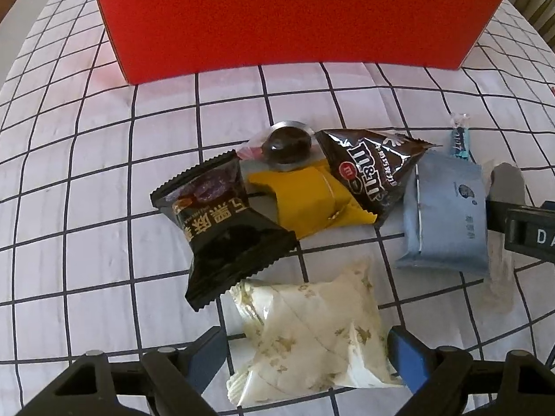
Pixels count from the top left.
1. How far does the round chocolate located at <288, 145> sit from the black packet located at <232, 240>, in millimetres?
It comes to 75 millimetres.
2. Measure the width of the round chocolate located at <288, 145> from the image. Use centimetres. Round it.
roughly 3 centimetres
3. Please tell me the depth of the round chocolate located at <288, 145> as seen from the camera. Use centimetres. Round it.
18 centimetres.
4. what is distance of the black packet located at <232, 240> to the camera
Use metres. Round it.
0.14 metres, roughly.
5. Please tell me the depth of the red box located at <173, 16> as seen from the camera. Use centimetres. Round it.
About 15 centimetres from the camera.
